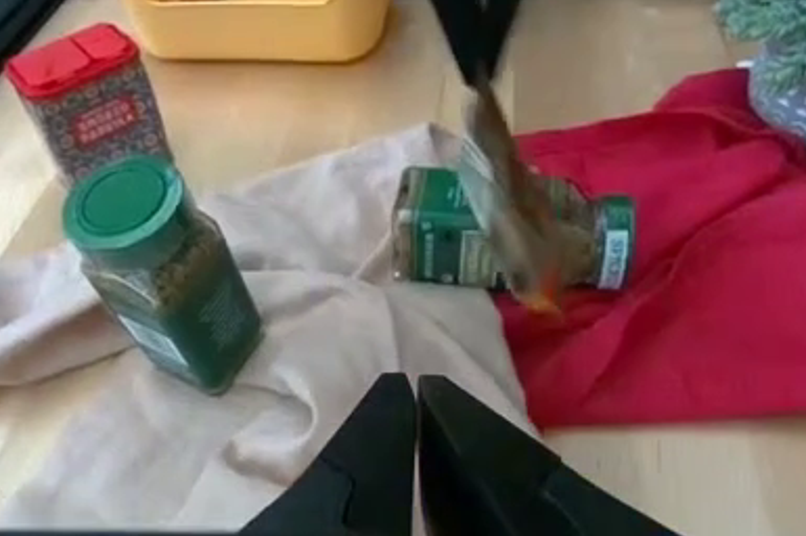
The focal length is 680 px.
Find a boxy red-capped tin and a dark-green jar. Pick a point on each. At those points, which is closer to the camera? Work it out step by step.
Boxy red-capped tin: pixel (88, 101), depth ≈ 37.1 cm
Dark-green jar: pixel (444, 243), depth ≈ 31.2 cm
Comparison: 31.2 < 37.1
Closer to the camera: dark-green jar
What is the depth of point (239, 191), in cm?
39.6
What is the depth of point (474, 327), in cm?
29.3
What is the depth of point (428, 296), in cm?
31.8
